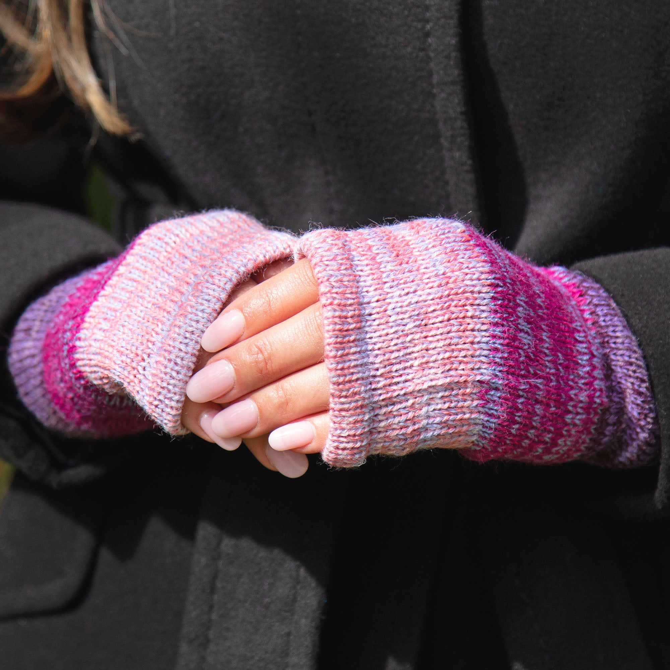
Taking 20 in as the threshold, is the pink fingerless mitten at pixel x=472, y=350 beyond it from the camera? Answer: Nope
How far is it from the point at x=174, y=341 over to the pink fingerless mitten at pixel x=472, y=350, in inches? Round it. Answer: 5 in
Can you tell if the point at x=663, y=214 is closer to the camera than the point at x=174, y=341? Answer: Nope
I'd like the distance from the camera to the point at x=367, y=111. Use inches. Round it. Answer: 15 in
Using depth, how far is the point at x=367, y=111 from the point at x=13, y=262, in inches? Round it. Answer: 9 in
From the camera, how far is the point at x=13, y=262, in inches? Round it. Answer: 16 in
